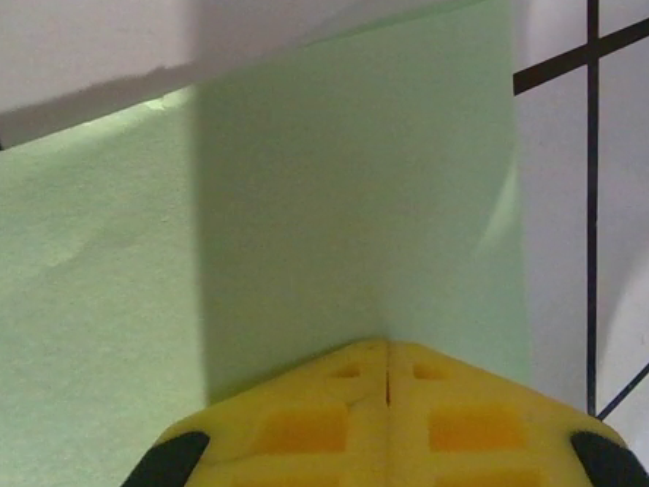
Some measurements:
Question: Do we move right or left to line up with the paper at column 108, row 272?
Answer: left

